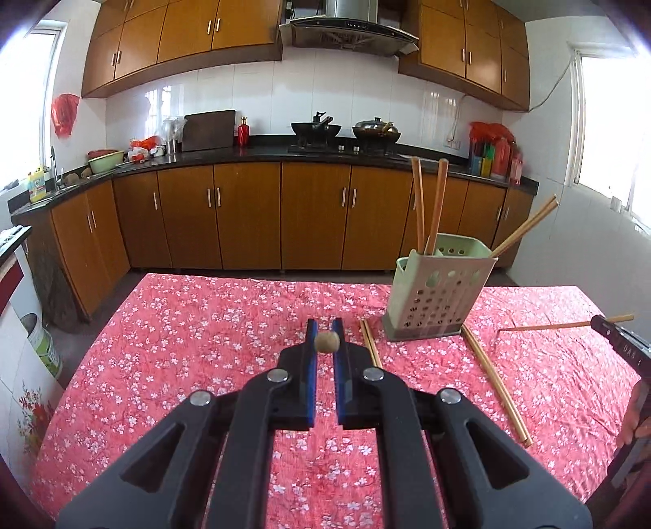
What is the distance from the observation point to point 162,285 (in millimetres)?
401

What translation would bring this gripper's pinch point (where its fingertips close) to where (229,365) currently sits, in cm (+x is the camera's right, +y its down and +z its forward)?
(-12.0, 9.1, 15.3)

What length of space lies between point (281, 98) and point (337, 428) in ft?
6.34

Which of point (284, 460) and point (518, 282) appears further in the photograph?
point (518, 282)

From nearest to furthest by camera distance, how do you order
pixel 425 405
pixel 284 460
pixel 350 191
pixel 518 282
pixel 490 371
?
pixel 425 405 → pixel 284 460 → pixel 490 371 → pixel 350 191 → pixel 518 282

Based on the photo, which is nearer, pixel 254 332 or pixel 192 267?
pixel 254 332

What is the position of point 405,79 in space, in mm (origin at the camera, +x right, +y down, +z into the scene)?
(631, -1468, 1489)

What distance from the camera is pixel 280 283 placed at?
444 mm

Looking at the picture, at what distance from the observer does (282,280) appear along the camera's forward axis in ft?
5.12

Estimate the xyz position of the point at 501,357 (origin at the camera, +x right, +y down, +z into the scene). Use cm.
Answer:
(28.0, 14.6, 30.6)

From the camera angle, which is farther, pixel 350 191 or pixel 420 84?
pixel 420 84

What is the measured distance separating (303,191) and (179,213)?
0.77m

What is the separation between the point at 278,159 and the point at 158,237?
93.6 cm

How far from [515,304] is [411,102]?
71.99 inches

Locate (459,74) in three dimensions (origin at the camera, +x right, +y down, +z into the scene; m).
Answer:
(0.941, -1.335, 1.168)

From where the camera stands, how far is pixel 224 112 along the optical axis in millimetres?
1471

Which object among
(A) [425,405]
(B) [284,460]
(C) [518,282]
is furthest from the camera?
(C) [518,282]

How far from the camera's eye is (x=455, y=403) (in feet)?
0.20

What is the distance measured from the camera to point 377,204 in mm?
1416

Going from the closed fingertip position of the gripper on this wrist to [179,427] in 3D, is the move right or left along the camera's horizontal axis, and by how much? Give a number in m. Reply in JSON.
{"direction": "left", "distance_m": 0.042}

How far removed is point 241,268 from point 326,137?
98.1cm

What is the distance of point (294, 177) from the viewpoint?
129.0 cm

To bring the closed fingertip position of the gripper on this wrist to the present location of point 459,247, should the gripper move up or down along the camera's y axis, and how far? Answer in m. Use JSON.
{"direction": "up", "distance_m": 0.062}

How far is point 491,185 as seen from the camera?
1.39 meters

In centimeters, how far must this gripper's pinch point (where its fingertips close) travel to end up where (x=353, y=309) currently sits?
27.5

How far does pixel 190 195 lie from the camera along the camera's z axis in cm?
126.3

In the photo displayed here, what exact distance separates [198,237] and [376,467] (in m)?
1.52
